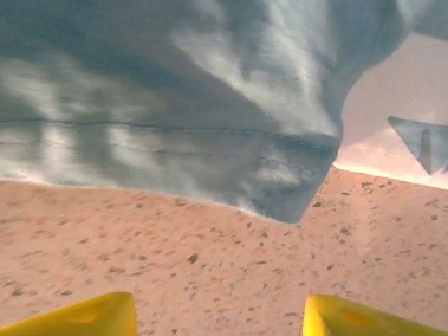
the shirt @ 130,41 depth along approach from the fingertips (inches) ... 1.1
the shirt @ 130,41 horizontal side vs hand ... left
